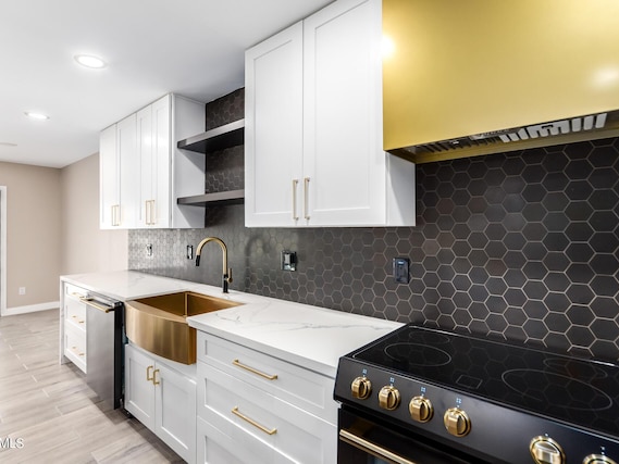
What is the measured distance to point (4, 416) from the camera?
7.52ft

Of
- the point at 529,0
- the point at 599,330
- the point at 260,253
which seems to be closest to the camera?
the point at 529,0

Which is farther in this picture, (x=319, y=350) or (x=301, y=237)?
(x=301, y=237)

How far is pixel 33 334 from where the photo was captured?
412 cm

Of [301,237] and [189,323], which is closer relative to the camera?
[189,323]

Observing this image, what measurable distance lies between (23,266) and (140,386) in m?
4.74

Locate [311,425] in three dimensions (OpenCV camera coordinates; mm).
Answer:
(5, 670, 1158)

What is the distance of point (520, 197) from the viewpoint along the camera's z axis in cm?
132

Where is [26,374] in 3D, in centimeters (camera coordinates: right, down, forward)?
(-260, 131, 296)

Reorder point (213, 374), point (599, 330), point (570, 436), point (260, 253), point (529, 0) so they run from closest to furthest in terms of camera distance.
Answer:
point (570, 436), point (529, 0), point (599, 330), point (213, 374), point (260, 253)

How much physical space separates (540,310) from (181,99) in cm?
259

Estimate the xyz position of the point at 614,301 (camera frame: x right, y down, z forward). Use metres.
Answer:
(1.01, 0.23, 1.16)

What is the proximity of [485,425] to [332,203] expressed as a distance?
0.94 m

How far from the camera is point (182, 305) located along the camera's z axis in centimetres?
244

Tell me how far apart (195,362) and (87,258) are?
13.5 feet

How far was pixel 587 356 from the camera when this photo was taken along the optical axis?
46.9 inches

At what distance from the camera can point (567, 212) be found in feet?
4.03

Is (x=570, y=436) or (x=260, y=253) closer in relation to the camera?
(x=570, y=436)

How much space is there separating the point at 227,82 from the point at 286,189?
3.80 feet

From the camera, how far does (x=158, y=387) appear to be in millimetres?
1903

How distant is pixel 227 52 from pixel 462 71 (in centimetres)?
140

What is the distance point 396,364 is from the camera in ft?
3.42

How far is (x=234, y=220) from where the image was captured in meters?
2.47
